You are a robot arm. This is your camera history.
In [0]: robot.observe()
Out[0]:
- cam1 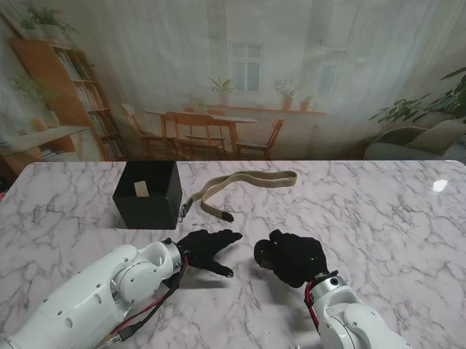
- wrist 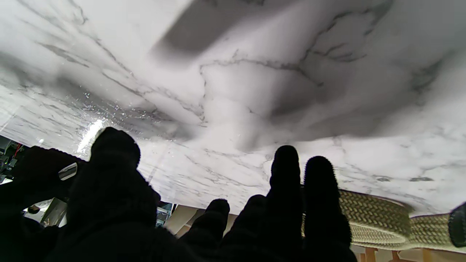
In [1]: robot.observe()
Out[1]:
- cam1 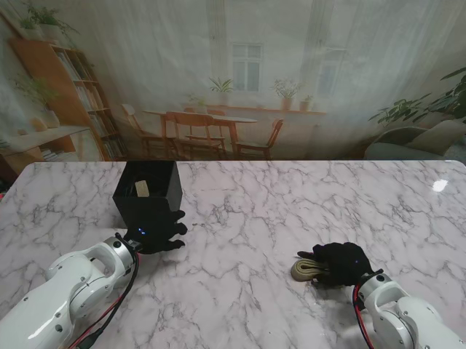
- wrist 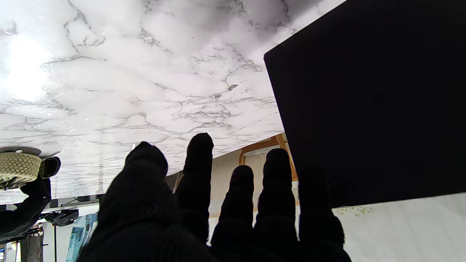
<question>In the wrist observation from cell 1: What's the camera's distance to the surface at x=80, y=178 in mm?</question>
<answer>Around 535 mm.</answer>
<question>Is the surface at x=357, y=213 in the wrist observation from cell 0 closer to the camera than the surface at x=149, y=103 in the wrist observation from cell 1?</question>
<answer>Yes.</answer>
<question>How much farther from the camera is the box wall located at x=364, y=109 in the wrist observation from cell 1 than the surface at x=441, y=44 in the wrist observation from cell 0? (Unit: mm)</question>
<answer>63 mm.</answer>
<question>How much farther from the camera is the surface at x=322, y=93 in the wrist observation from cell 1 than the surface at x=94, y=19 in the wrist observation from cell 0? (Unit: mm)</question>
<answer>42 mm.</answer>
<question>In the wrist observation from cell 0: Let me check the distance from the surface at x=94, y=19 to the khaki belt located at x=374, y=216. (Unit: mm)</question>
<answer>Around 281 mm.</answer>
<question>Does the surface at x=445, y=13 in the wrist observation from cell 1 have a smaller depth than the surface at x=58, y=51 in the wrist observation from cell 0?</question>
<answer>Yes.</answer>
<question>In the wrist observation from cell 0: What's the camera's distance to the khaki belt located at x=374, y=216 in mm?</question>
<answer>Around 199 mm.</answer>
